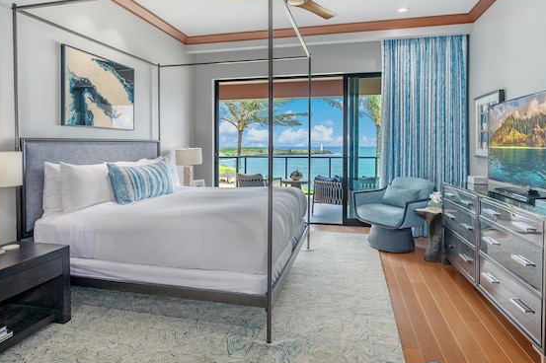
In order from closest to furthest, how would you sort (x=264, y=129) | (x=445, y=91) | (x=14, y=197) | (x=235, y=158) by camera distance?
1. (x=14, y=197)
2. (x=445, y=91)
3. (x=235, y=158)
4. (x=264, y=129)

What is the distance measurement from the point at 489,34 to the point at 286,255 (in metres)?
3.46

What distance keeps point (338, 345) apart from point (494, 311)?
136 cm

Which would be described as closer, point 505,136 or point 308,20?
point 505,136

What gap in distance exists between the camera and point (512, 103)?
3.03 meters

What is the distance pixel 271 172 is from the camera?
88.5 inches

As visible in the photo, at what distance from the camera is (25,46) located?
2864 millimetres

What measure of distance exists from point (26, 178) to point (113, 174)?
2.09ft

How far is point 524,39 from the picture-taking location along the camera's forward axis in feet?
10.3

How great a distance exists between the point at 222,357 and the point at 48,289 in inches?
52.6

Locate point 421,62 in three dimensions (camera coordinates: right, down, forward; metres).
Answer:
(2.04, -1.64, 4.80)

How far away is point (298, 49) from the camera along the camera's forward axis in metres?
5.33

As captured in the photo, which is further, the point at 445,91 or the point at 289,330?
the point at 445,91

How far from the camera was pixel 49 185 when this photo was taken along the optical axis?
2.87 metres

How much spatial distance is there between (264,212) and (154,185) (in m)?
1.48

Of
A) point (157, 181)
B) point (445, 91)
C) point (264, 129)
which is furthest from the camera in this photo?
point (264, 129)

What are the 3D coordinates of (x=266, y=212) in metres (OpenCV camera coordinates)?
(-0.05, 0.22, 2.56)

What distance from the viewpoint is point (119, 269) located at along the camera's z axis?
254 cm

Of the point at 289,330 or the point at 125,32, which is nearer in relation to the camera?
the point at 289,330

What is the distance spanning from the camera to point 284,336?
2.34 m

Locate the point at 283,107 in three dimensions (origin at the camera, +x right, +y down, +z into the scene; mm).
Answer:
(237, -1622, 7631)

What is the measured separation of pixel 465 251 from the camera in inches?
126

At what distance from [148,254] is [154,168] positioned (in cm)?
144
